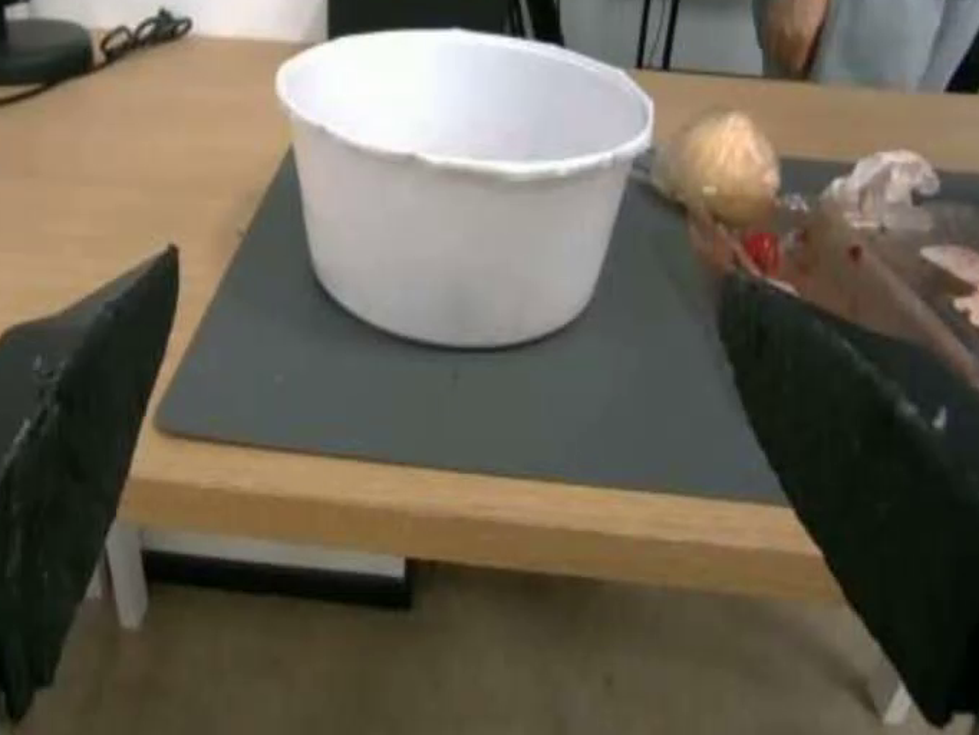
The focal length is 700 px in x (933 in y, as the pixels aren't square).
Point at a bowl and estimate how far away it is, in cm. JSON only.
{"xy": [464, 183], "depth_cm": 33.9}
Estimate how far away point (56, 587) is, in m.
0.088
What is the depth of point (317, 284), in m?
0.444
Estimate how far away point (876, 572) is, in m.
0.088
